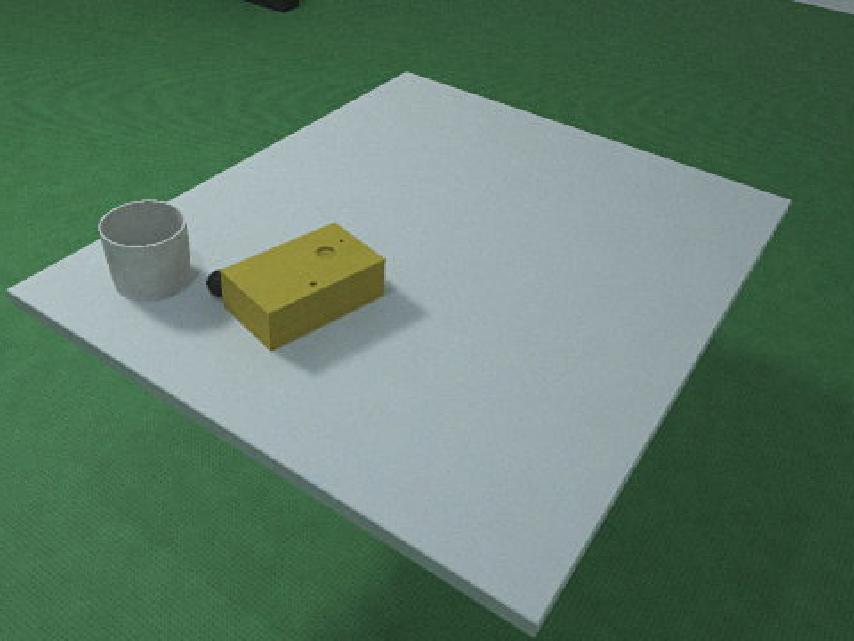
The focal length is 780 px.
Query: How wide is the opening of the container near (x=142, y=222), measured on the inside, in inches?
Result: About 4.7 inches
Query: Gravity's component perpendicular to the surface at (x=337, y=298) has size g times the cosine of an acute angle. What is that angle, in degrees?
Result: About 90 degrees
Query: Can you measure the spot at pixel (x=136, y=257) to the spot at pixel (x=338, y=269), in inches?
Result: About 11.4 inches
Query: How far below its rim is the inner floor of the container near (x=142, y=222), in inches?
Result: About 3.9 inches
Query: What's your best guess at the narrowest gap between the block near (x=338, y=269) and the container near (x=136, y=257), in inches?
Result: About 2.9 inches
